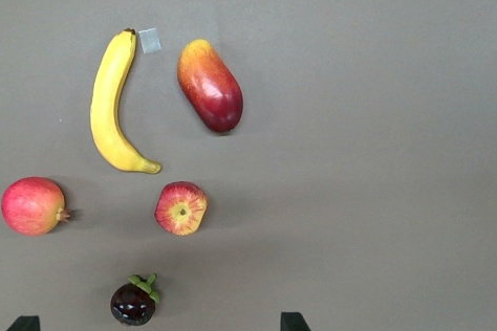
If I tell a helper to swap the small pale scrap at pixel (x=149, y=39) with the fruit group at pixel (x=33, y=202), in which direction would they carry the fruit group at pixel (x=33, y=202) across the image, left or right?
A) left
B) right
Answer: B
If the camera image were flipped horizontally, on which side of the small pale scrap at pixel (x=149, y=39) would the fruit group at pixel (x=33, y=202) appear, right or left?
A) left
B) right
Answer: B
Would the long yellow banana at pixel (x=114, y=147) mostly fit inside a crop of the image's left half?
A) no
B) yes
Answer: B
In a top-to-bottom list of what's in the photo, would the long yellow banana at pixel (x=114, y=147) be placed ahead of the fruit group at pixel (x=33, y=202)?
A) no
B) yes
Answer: B
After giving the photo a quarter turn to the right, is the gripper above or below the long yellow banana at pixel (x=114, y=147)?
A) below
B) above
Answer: A
